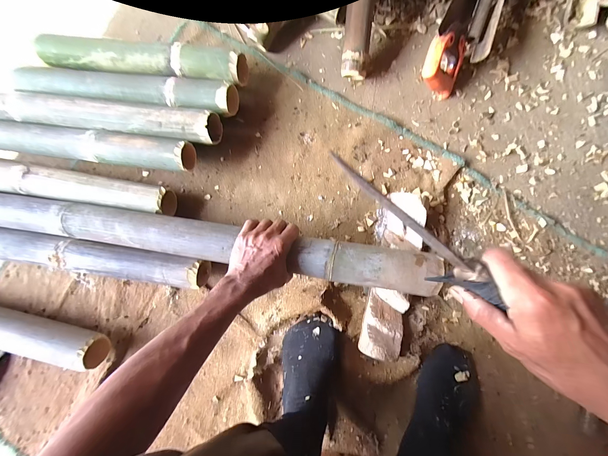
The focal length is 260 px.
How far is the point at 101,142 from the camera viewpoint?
1.622ft

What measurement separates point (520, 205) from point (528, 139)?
0.141 meters

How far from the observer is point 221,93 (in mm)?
501

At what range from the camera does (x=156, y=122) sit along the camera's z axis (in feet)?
1.598

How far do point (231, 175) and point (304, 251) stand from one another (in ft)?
0.850

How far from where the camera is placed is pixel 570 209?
1.663 ft

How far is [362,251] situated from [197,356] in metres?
0.279

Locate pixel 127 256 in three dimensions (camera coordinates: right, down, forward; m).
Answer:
(-0.327, 0.053, 0.481)

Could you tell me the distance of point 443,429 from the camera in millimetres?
406

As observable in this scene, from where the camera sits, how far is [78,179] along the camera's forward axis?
1.659 feet

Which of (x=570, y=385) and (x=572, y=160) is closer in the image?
(x=570, y=385)

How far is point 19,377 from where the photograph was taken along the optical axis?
1.704ft

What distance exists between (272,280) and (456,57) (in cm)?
56.4

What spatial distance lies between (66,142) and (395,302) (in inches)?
27.80

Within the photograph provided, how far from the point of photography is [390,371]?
484mm

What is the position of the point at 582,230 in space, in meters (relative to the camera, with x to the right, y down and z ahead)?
(0.537, 0.005, 0.500)

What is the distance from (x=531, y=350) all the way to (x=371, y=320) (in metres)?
0.268

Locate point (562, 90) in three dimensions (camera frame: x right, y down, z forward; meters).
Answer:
(0.537, -0.285, 0.538)

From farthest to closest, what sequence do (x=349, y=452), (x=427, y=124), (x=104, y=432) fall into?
(x=427, y=124) > (x=349, y=452) > (x=104, y=432)

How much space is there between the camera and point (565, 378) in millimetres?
210

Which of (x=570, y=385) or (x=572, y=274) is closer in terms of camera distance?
(x=570, y=385)

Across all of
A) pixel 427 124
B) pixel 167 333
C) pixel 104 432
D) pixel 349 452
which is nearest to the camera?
pixel 104 432
